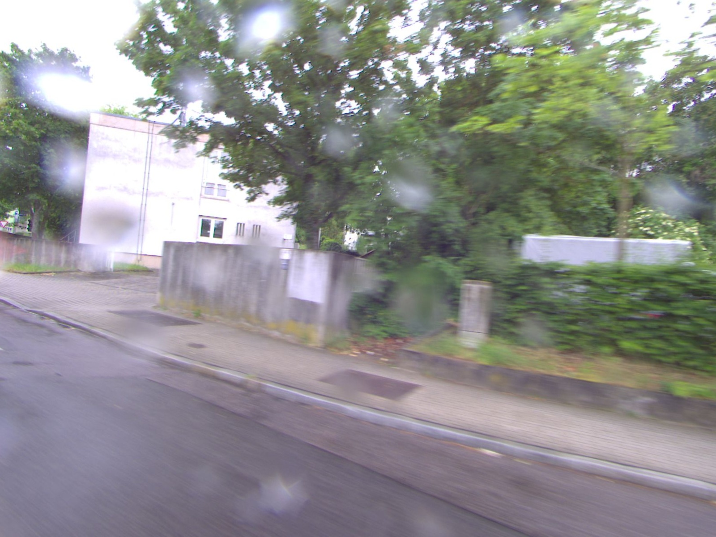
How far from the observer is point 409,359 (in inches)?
282

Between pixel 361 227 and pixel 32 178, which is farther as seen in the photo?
pixel 32 178

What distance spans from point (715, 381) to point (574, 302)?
217 cm

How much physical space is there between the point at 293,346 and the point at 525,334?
13.9 ft

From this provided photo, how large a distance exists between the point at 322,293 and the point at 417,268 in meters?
2.82

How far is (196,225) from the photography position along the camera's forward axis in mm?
28680

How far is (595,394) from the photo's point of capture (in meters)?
5.89

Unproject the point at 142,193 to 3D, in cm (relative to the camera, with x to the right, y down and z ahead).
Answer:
(-1328, -441, 2810)

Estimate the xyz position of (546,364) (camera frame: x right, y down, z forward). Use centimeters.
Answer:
(285, 140, 652)

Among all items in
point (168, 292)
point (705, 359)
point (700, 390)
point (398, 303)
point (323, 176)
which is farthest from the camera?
point (168, 292)

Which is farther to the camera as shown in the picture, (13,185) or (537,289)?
(13,185)

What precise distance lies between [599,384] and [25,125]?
31.4 metres

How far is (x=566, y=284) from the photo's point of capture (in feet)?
24.4

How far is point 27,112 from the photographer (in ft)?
92.4

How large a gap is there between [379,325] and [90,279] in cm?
1536

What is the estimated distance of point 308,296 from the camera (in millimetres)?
8743

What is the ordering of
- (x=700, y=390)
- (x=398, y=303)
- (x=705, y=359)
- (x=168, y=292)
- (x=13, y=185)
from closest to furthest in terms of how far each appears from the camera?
(x=700, y=390)
(x=705, y=359)
(x=398, y=303)
(x=168, y=292)
(x=13, y=185)

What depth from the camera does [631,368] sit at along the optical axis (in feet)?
21.1

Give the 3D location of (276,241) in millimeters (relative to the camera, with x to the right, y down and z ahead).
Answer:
(-5360, -1677, 29603)

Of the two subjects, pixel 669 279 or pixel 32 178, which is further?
pixel 32 178

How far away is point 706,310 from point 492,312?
10.4 feet

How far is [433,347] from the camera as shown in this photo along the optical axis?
7.14 m

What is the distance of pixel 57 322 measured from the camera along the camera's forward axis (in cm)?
938
